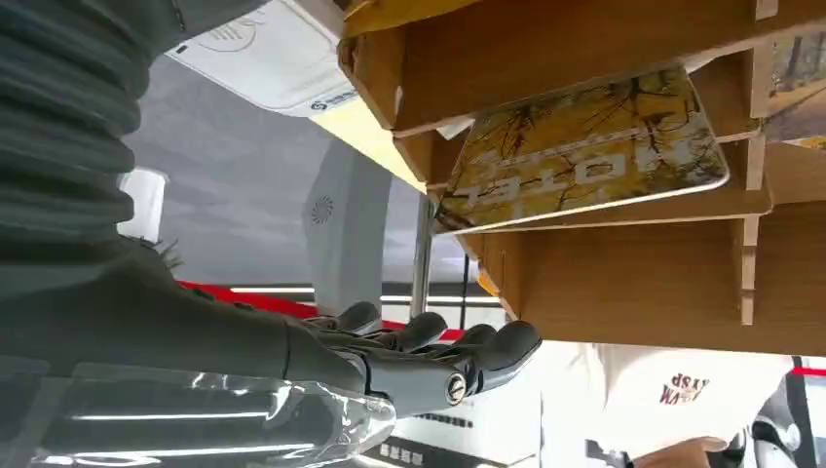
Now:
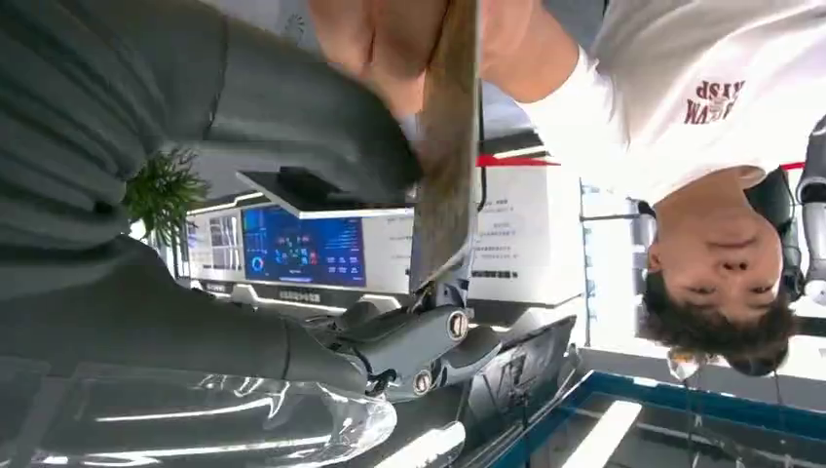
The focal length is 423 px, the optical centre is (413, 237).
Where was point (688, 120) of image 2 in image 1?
[662, 400]
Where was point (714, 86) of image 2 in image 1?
[686, 378]
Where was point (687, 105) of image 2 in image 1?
[662, 388]
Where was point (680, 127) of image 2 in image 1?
[655, 403]
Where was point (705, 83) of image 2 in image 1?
[680, 375]
